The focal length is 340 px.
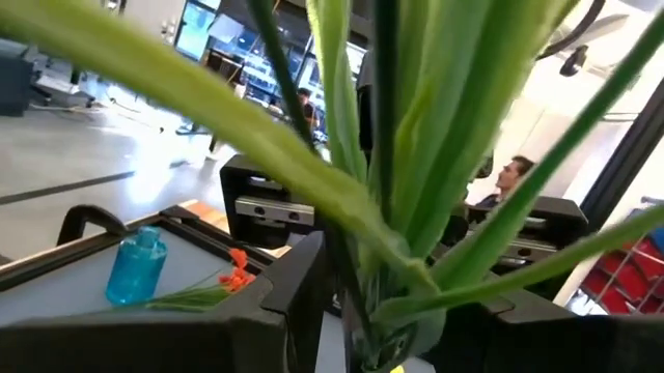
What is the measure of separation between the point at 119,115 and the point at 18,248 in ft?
9.44

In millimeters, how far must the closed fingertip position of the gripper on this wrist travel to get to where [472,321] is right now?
48

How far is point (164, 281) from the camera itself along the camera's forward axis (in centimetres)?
55.7

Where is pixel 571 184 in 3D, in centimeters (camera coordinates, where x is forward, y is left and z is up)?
(386.1, -273.3, 5.3)

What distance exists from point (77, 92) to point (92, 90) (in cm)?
30.3

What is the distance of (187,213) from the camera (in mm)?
754

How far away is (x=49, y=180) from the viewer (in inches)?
87.33

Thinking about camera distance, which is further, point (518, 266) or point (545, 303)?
point (518, 266)

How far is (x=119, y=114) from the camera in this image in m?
4.04

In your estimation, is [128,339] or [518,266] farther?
[518,266]

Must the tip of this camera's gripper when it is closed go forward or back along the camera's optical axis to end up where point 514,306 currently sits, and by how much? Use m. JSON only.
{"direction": "back", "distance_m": 0.049}

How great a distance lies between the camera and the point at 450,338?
0.07 meters

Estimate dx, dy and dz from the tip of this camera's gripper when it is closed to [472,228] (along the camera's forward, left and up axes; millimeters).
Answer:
(62, -60, -1)

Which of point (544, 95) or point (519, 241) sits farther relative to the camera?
point (544, 95)

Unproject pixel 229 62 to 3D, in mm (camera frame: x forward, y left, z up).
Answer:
(4010, 1266, 1521)

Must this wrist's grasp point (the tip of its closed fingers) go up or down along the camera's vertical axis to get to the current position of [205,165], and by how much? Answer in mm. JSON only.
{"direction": "up", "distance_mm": 298}

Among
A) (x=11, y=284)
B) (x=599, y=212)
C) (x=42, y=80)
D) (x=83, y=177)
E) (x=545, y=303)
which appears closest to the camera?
(x=545, y=303)

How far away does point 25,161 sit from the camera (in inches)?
90.52

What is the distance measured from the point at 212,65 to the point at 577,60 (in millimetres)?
4374

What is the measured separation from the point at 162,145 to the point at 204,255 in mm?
3576

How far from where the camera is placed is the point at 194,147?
4.20 metres

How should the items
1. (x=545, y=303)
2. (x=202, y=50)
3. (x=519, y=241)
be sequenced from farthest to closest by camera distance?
(x=202, y=50), (x=519, y=241), (x=545, y=303)

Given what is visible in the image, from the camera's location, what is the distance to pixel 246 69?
4036mm

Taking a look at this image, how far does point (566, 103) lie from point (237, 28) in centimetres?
407.4

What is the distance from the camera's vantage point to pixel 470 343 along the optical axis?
6.6cm

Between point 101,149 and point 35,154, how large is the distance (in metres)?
0.57

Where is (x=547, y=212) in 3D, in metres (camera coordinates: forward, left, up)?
(0.165, -0.105, -0.012)
